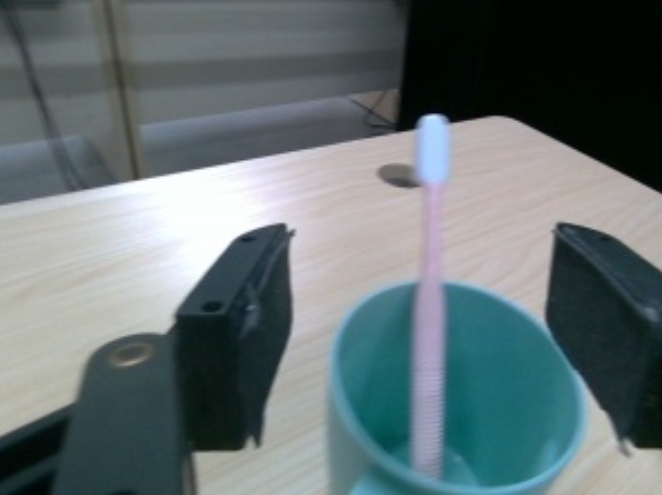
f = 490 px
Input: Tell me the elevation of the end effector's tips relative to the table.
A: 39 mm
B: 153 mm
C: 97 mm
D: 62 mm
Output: B
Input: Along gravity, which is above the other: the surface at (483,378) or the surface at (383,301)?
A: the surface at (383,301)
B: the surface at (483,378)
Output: A
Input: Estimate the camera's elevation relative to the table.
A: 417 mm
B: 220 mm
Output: B
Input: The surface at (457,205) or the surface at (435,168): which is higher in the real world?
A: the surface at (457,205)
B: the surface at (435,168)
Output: B
